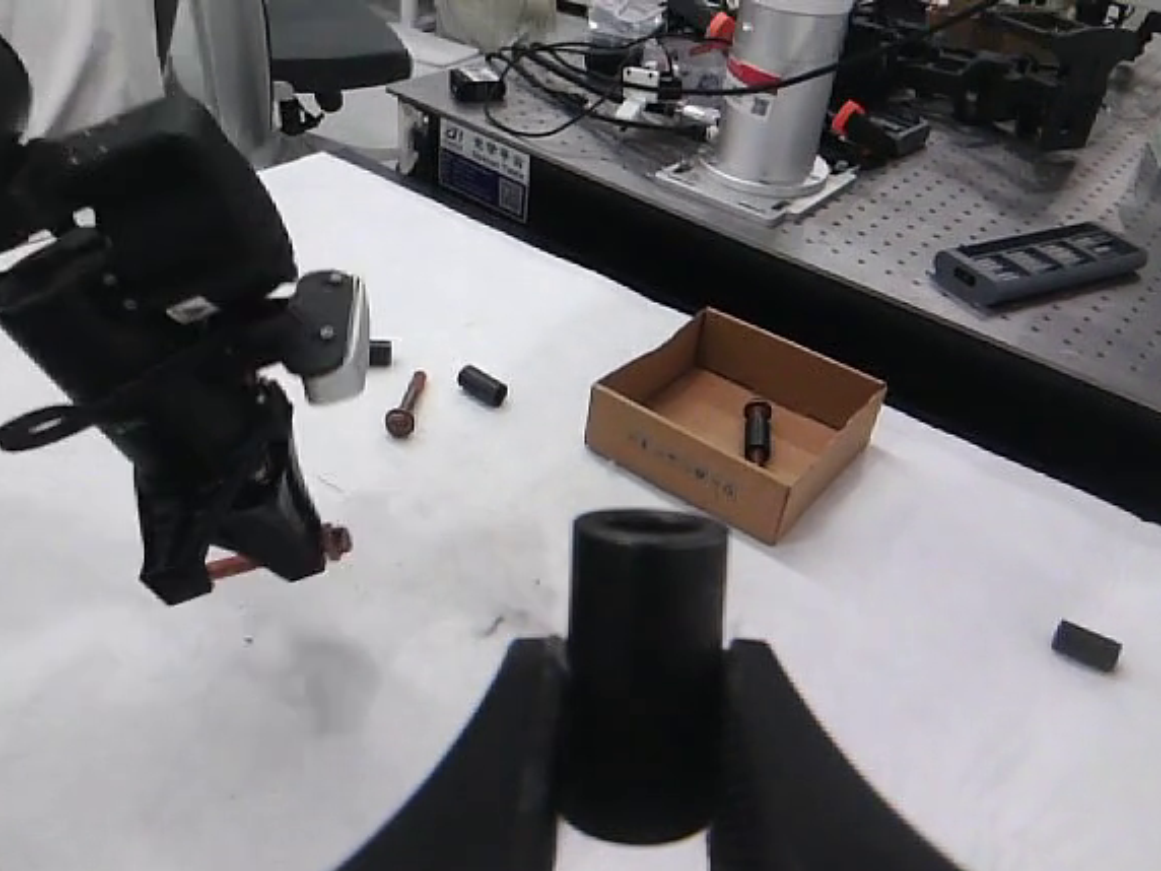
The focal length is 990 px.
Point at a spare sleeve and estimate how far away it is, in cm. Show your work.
Position in the image: (482, 384)
Edge pixels: (458, 371), (502, 400)
Size in pixels = √((502 − 458)² + (400 − 371)²) = 53 px
Physical size ≈ 3.9 cm
Distance from the camera = focal length × physical size / size in pixels = 990 × 3.9 / 53 = 72.8 cm
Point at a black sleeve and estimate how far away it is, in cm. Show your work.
Position in the image: (648, 589)
Edge pixels: (567, 672), (723, 682)
Size in pixels = √((723 − 567)² + (682 − 672)²) = 156 px
Physical size ≈ 1.8 cm
Distance from the camera = focal length × physical size / size in pixels = 990 × 1.8 / 156 = 11.4 cm
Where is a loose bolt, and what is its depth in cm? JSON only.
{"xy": [402, 413], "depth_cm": 65.5}
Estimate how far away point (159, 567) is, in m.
0.388
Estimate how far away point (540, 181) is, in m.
0.935
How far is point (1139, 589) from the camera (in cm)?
62.8
